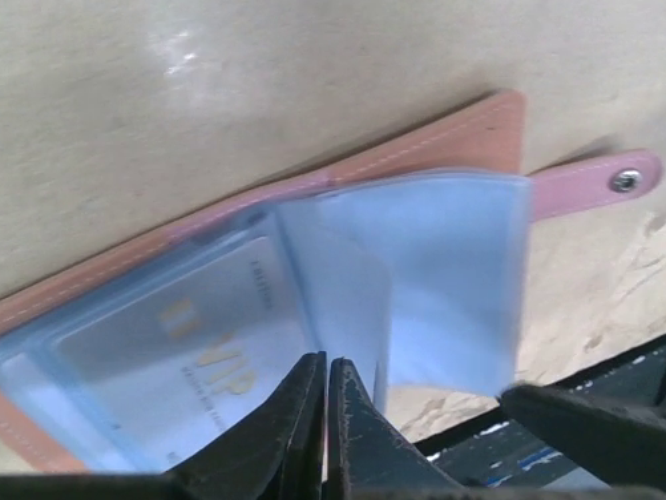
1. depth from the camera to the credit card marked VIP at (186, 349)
0.149 metres
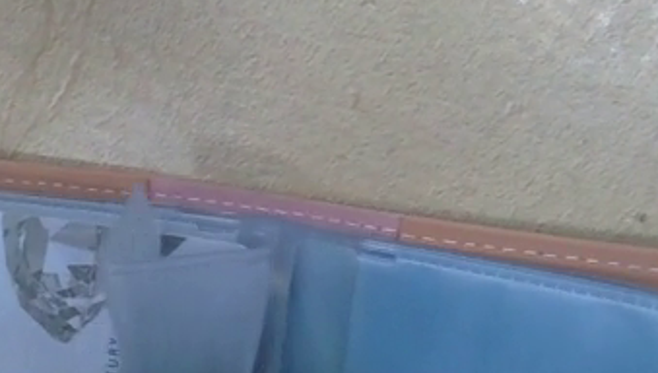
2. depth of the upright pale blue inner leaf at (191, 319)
0.129 metres
